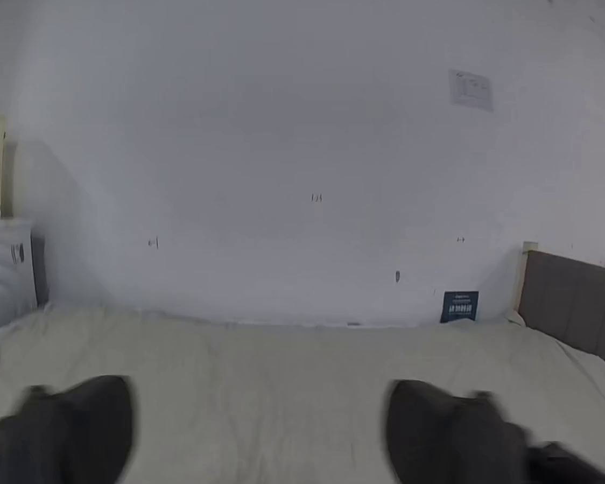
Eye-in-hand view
Query: Compute the depth of point (26, 224) in camera coordinates.
(A) 95.7 cm (B) 47.0 cm
Result: (A)
Query: How far does the camera sit from point (121, 89)?
(A) 104.3 cm (B) 71.1 cm
Result: (A)
Query: Depth to point (191, 321), please.
(A) 101.9 cm (B) 207.2 cm
Result: (A)
Query: Kindly provide the distance between point (324, 80) and point (121, 89).
(A) 624.6 cm (B) 321.4 cm (C) 85.1 cm (D) 165.4 cm
Result: (C)
Query: Need to know if point (202, 49) is further from the camera than point (497, 385).
(A) No (B) Yes
Result: (B)
